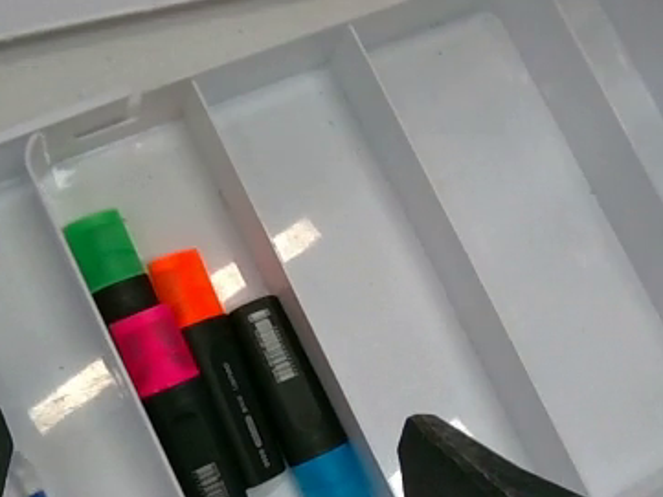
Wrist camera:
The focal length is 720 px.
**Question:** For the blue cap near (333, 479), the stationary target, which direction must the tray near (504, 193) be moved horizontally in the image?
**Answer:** left

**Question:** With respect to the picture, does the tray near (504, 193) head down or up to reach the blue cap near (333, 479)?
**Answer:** down

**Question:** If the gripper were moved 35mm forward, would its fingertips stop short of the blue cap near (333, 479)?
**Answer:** yep

